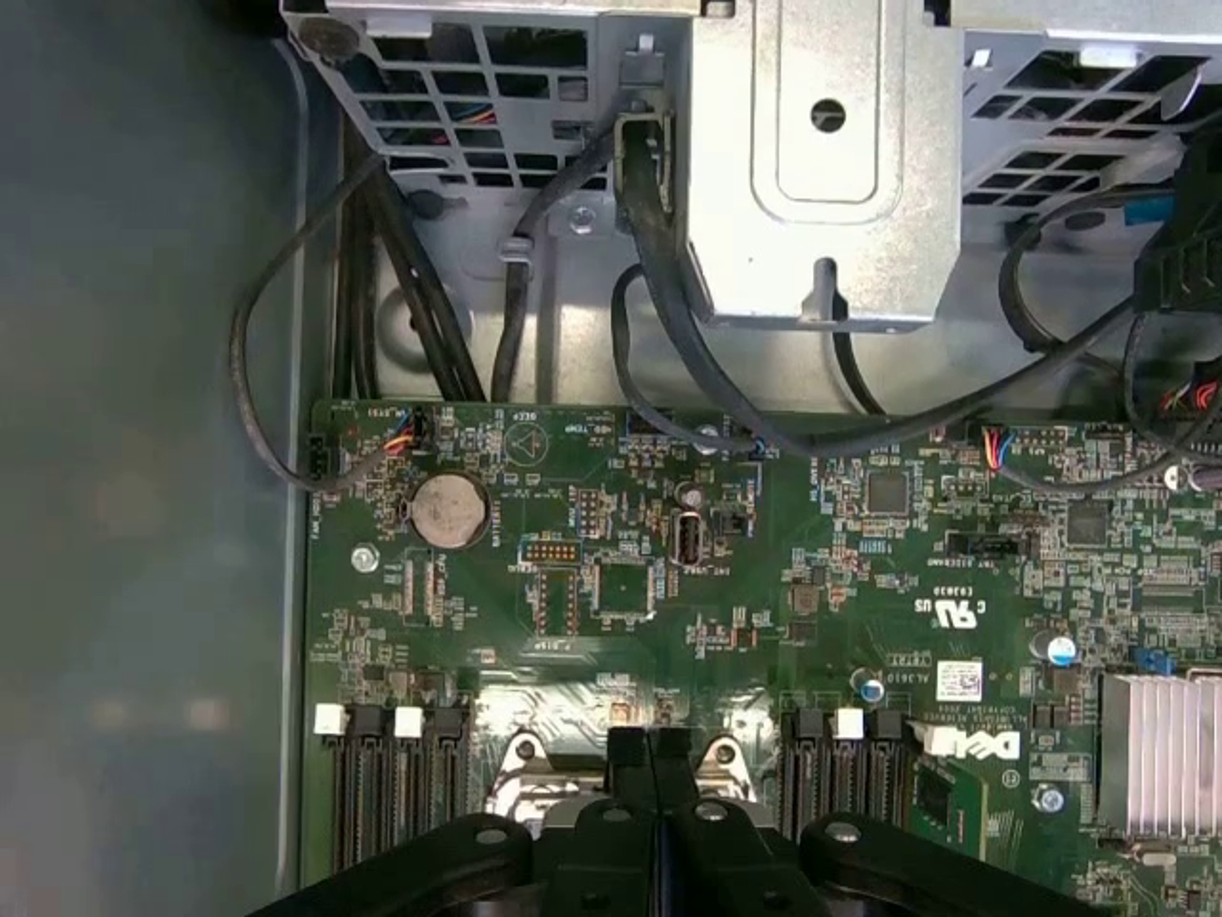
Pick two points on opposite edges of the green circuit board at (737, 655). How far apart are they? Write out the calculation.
True span ≈ 23.5 cm
Opposite edges: (304, 637), (1133, 672)
Span in pixels = √((1133 - 304)² + (672 - 637)²) = 830 px
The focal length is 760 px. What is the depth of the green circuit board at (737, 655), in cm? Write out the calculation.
Distance from the camera = focal length · true span / span in pixels = 760 · 23.5 / 830 = 21.5 cm
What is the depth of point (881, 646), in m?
0.213
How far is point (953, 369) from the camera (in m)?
0.227
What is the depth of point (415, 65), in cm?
15.2
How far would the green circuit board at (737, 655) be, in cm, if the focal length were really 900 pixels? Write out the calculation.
Distance from the camera = focal length · true span / span in pixels = 900 · 23.5 / 830 = 25.5 cm
